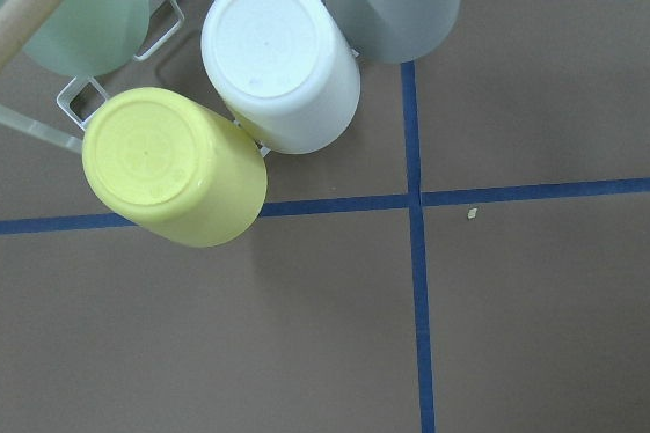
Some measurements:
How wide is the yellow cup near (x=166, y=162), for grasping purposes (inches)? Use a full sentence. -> To fit around the yellow cup near (x=166, y=162), the fingers should spread 2.3 inches.
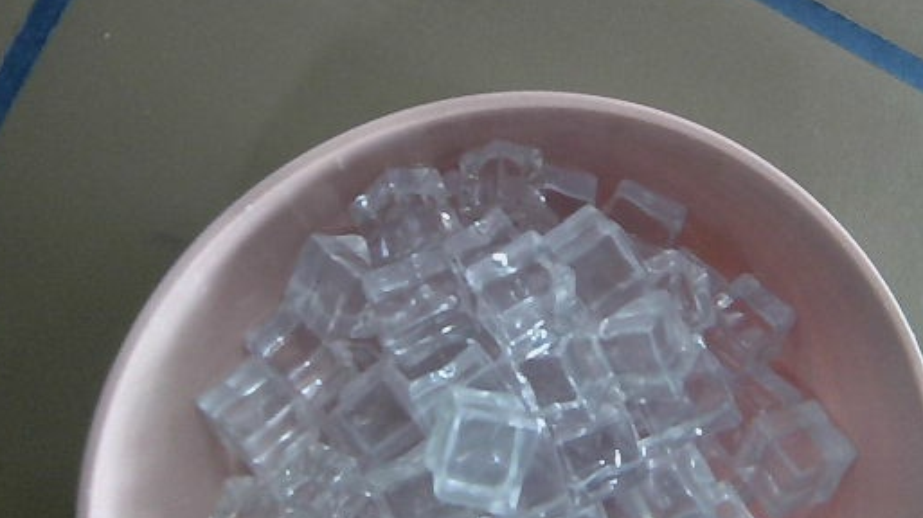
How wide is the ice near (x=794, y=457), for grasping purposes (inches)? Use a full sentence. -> To fit around the ice near (x=794, y=457), the fingers should spread 1.2 inches.
